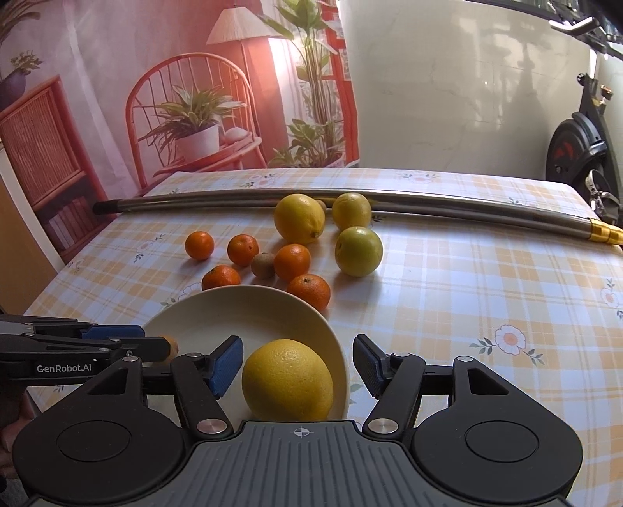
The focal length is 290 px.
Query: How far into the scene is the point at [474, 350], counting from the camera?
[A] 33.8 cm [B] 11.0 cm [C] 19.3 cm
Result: C
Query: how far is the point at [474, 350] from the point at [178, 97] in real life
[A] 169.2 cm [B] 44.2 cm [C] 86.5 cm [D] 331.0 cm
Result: C
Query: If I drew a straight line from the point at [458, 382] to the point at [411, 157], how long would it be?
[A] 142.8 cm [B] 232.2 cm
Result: A
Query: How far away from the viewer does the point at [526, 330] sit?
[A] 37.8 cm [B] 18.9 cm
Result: B
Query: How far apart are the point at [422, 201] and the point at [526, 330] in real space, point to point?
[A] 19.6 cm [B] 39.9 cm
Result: A
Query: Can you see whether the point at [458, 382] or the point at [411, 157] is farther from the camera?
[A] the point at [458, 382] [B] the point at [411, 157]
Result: B
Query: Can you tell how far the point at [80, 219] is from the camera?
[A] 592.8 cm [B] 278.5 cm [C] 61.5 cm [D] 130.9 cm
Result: C
